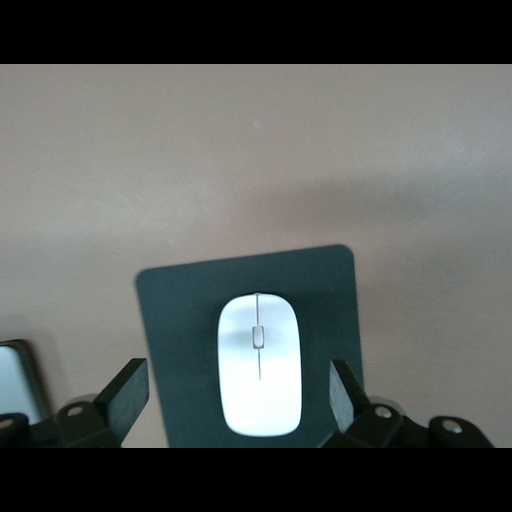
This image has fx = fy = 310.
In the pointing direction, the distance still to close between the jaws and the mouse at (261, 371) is 5.1 cm.
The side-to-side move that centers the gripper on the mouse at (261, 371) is 1.2 cm right.
